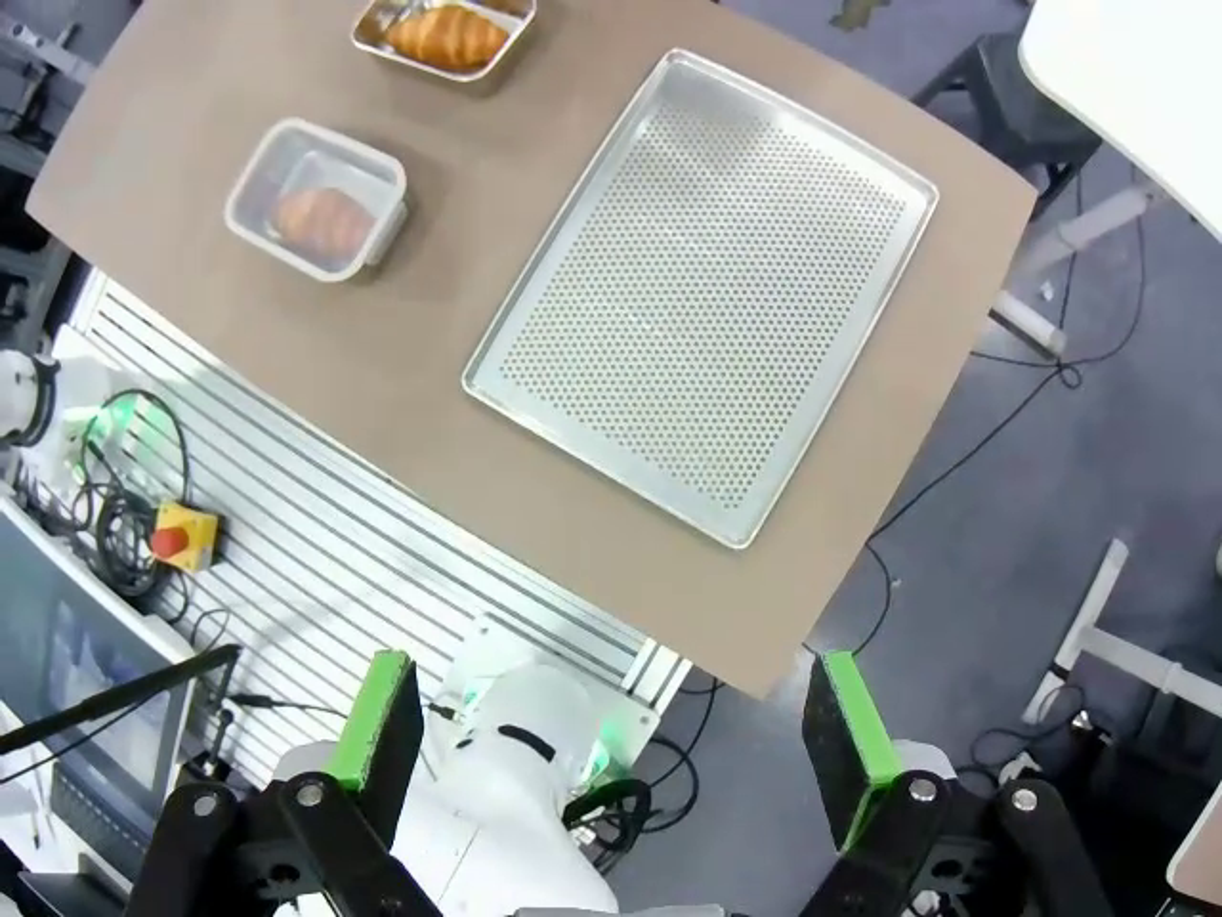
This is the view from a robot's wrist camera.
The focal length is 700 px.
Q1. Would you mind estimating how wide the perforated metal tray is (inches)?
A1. Roughly 12.2 inches.

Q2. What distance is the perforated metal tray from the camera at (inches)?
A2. Roughly 24.6 inches.

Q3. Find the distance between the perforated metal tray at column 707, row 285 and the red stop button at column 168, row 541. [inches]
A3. Roughly 27.1 inches.

